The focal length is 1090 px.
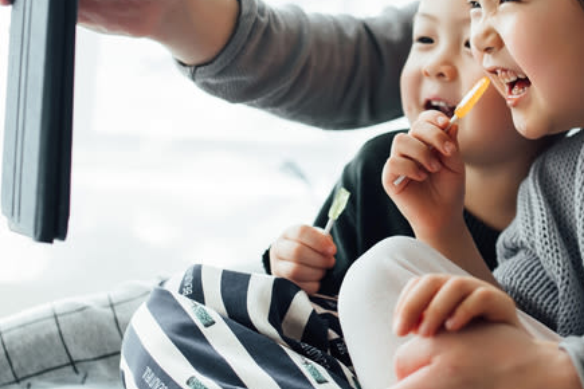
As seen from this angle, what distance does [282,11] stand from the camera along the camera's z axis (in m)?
1.21

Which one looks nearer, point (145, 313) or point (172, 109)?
point (145, 313)

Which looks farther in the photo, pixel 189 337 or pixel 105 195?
pixel 105 195

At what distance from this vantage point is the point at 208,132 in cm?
160

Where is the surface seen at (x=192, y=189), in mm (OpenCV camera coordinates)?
(-142, -7, 1603)

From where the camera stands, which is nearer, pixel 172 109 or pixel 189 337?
pixel 189 337

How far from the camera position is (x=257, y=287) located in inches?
32.7

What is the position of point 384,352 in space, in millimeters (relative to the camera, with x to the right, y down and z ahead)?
(61, 104, 723)

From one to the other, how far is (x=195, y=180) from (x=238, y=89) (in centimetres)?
46

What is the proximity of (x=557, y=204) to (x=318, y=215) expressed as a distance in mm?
330

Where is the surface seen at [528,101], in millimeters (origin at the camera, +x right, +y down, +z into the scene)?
(184, -73, 838)

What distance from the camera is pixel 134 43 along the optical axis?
1540 mm

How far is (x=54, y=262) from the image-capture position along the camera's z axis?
1.55 meters

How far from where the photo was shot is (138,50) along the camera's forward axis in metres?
1.54

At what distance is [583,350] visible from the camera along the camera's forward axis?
0.61 meters

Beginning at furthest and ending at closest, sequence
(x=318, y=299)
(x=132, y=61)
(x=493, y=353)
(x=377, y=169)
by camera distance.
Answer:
(x=132, y=61)
(x=377, y=169)
(x=318, y=299)
(x=493, y=353)

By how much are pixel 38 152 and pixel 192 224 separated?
2.88ft

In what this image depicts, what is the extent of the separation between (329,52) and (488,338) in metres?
0.63

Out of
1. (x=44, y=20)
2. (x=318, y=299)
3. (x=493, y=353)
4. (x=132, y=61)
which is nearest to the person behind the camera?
(x=493, y=353)

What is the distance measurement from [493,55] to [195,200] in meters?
0.82

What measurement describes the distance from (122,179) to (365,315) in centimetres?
90

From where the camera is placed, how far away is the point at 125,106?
1558mm

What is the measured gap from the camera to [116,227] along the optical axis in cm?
158
